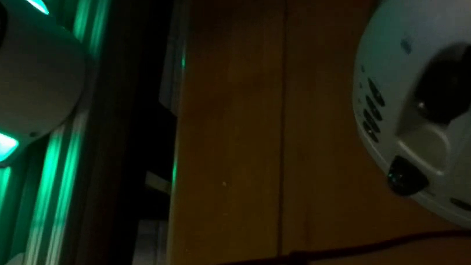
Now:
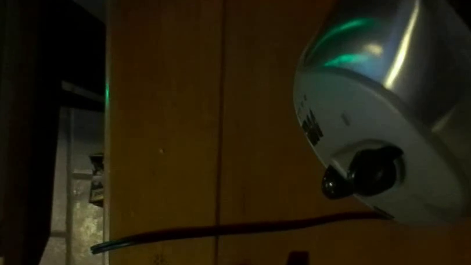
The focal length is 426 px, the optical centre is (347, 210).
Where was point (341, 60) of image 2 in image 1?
out of view
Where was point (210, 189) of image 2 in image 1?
[272, 218]
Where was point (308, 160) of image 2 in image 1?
[372, 180]
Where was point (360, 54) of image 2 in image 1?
out of view
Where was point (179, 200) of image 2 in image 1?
[241, 232]
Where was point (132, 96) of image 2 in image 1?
[199, 135]
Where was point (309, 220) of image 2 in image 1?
[378, 244]
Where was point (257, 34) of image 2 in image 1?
[315, 67]
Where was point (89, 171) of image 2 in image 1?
out of view
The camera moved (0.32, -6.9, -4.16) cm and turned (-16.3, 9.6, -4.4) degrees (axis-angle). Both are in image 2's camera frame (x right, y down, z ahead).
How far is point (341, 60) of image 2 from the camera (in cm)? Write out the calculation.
Same point in image 1: out of view, so can't triangulate
Estimated depth ~ 17.7 cm
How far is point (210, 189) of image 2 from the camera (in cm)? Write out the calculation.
Same point in image 1: (272, 218)
Lens distortion: small
Without the rotation = (272, 218) rotated by (16.3, -9.6, 4.4) degrees = (195, 82)
Shift in y = 82 - 189 = -107 px
Pixels from centre = 82 - 210 = -128 px
Depth = (focal length * move down - pixels from centre * move ahead) / shift = (426 * (-6.9) - (-128) * (-4.16)) / (-107) = (-2939.4 - 532.48) / (-107) = -3471.88 / (-107) = 32.4 cm
